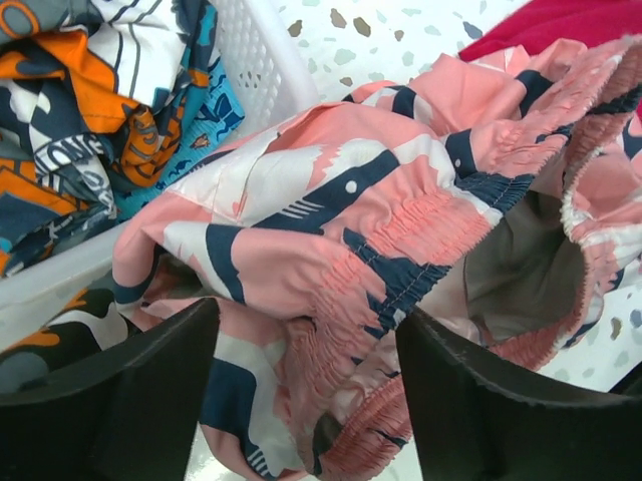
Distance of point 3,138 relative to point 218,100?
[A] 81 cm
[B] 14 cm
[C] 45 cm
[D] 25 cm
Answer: B
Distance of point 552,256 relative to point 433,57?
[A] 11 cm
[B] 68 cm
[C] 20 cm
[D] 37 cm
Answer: C
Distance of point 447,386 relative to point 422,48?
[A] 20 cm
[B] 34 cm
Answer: B
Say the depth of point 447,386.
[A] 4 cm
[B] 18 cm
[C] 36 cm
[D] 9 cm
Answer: D
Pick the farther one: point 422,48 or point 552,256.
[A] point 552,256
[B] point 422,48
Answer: B
